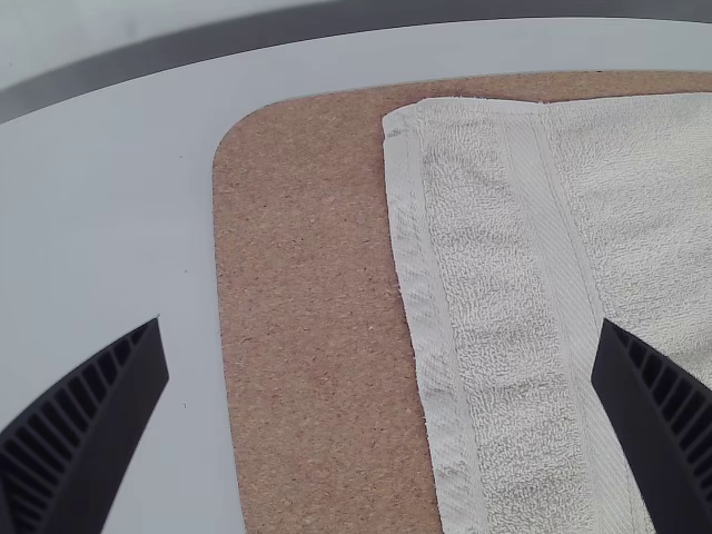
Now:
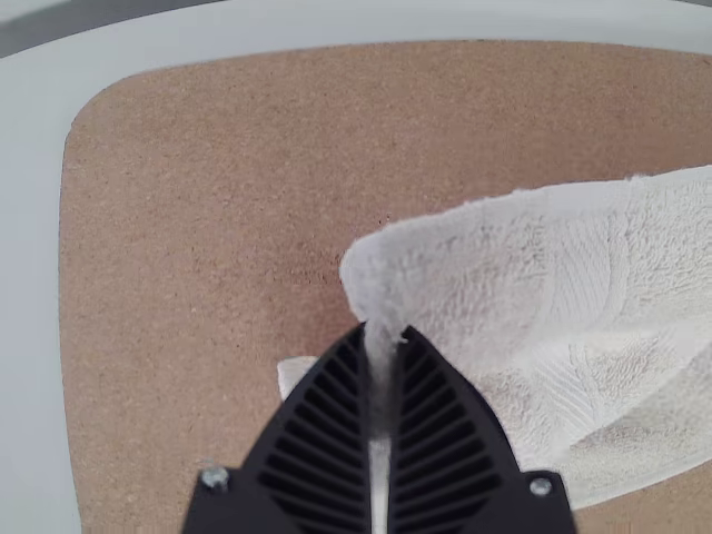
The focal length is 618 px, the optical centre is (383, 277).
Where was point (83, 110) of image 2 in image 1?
[229, 136]
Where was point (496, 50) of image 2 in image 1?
[617, 84]
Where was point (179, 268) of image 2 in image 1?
[353, 288]
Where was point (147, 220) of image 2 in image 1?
[314, 243]
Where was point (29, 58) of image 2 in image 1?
[154, 83]
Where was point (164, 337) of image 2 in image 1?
[341, 355]
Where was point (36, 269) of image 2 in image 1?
[189, 292]
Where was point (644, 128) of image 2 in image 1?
out of view
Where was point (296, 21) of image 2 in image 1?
[435, 56]
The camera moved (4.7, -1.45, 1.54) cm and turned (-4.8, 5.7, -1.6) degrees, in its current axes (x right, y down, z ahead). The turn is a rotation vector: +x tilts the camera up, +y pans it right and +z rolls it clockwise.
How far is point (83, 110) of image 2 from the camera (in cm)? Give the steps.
In image 1: (229, 136)
Lens distortion: too large to triangulate
Estimated depth ~ 26.6 cm
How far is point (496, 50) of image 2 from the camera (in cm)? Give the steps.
In image 1: (617, 84)
Lens distortion: too large to triangulate
Estimated depth ~ 29.8 cm
